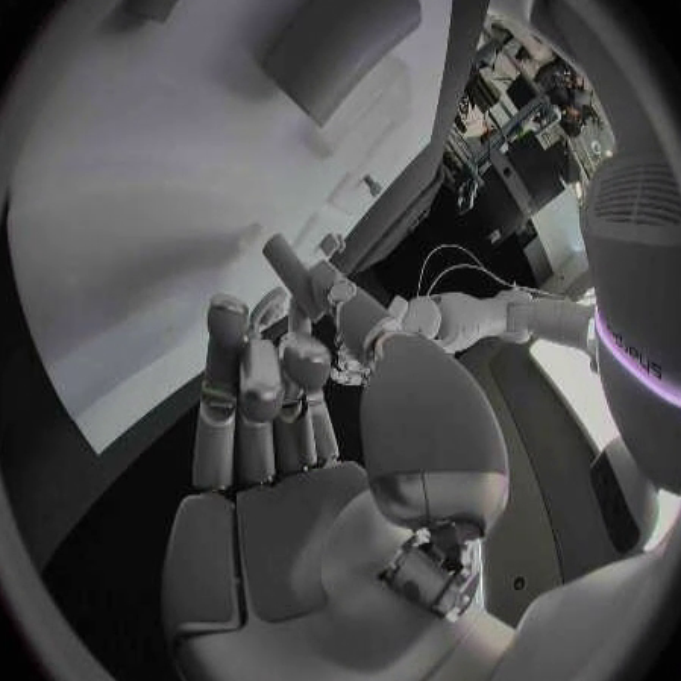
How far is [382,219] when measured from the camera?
47.9 centimetres

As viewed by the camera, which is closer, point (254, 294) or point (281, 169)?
point (281, 169)

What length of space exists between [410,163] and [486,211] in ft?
3.322

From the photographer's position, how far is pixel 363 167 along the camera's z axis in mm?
179

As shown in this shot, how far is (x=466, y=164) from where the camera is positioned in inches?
28.44

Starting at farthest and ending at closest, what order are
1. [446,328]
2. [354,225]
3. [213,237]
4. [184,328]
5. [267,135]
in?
[446,328]
[354,225]
[184,328]
[213,237]
[267,135]

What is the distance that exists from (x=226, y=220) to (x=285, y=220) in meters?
0.064

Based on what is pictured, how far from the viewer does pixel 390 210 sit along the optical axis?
0.459m

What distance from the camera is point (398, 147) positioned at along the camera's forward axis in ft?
0.633

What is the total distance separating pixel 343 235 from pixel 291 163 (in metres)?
0.230

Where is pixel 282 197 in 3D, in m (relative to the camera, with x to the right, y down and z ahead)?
(-0.042, -0.084, 0.133)

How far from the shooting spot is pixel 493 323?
426 mm

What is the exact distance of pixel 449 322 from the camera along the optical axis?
406 mm

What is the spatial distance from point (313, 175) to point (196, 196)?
92 mm

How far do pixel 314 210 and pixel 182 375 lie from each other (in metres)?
0.203

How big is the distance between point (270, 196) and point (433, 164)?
0.466 metres

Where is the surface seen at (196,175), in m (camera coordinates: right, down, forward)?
(-0.065, -0.061, 0.067)

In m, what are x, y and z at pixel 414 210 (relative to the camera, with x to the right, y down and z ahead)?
(0.380, -0.535, 0.921)

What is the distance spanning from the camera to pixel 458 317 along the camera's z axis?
40.5 centimetres

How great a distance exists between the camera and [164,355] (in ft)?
0.442

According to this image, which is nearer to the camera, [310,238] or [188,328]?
[188,328]

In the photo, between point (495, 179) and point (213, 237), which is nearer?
point (213, 237)

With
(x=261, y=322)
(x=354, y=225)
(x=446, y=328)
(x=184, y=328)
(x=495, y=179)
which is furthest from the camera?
(x=495, y=179)
